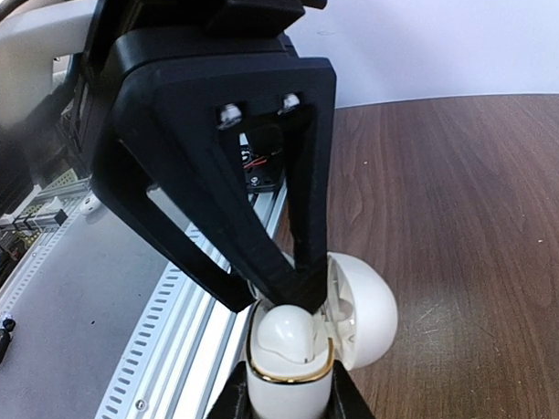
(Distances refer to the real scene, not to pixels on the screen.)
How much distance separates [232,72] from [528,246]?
0.309 meters

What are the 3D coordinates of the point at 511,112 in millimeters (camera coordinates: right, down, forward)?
(390, -164, 404)

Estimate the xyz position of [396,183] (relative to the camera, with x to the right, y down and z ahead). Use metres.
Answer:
(0.142, -0.031, 0.357)

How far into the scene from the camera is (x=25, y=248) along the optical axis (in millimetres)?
571

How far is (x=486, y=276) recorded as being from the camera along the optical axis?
0.228 m

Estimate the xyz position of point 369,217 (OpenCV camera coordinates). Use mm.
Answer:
(98, 9, 328)

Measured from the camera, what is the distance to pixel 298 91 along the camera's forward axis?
0.258 feet

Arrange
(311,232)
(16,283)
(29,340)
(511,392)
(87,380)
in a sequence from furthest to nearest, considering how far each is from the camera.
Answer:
(16,283), (29,340), (87,380), (511,392), (311,232)

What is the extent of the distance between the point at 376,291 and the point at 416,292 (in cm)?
19.3

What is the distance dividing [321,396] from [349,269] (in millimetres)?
37

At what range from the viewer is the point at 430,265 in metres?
0.258

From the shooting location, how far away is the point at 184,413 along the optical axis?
0.693 feet

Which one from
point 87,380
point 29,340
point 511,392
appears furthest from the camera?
point 29,340

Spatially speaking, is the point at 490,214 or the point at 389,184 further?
the point at 389,184

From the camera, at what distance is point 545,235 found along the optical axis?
230mm

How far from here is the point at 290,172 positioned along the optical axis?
0.316 feet

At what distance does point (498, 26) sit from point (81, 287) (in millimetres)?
841

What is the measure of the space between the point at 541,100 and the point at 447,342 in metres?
0.513

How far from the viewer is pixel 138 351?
271 mm

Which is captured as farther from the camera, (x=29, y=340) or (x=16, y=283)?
(x=16, y=283)

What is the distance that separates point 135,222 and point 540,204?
1.225ft

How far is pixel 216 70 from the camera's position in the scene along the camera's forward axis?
0.059 metres

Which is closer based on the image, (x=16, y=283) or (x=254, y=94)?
(x=254, y=94)
